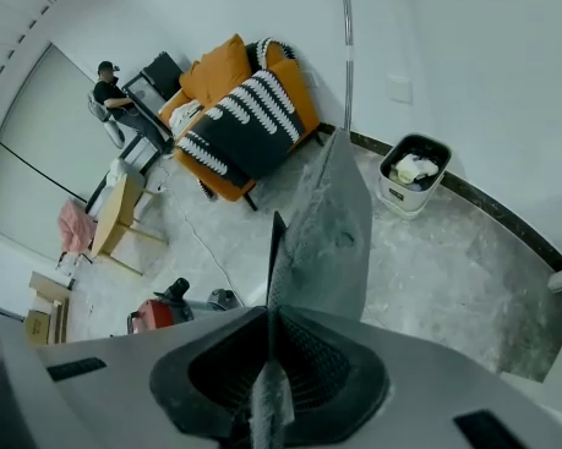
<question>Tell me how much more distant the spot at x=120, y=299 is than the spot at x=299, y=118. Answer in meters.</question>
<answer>0.573 m</answer>
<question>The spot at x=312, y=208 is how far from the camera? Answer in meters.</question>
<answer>0.127 m</answer>
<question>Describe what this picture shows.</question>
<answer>A gripper holds up a grey cloth in a white-walled room with an orange armchair, a bin of crumpled items, a wooden table and a person in dark clothes in the background.</answer>
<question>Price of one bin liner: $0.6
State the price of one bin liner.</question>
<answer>One bin liner costs $0.6.</answer>
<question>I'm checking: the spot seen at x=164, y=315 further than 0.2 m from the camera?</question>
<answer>yes</answer>
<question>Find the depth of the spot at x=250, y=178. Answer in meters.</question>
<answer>0.854 m</answer>
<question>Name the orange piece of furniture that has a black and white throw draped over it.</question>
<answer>an armchair or small sofa</answer>
